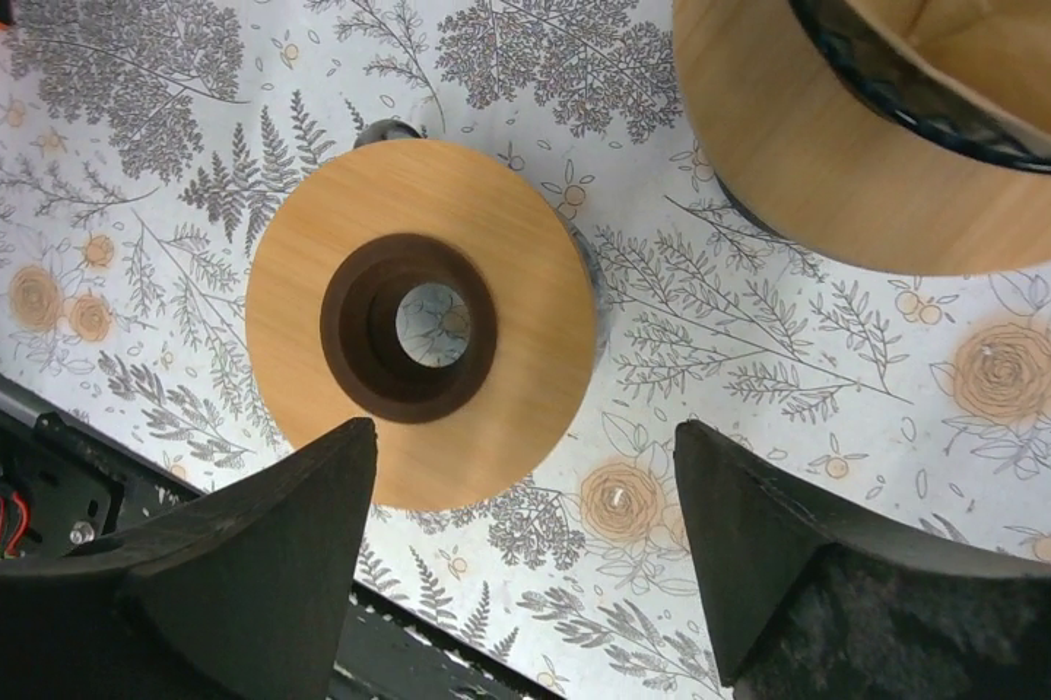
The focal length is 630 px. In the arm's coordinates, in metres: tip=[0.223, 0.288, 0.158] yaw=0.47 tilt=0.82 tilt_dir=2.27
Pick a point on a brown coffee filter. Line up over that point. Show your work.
Brown coffee filter: pixel (410, 215)
Spot straight below the gripper: (560, 404)
Gap right in the picture: about -0.047 m
Gap up in the picture: about 0.058 m
Picture right, in the arm's axes = (cos(yaw), sin(yaw)) = (cos(0.47), sin(0.47)) = (0.892, 0.453)
Picture up, in the arm's axes = (-sin(yaw), cos(yaw)) = (-0.453, 0.892)
Move = gap right * picture right + gap up * picture up = -0.047 * (0.892, 0.453) + 0.058 * (-0.453, 0.892) = (-0.068, 0.030) m
Goal = tip + move = (0.223, 0.288) + (-0.068, 0.030) = (0.155, 0.318) m
Length of the move = sqrt((-0.068)^2 + 0.030^2) = 0.074 m
Lined up already (within 0.02 m)? 0.074 >= 0.02, so no
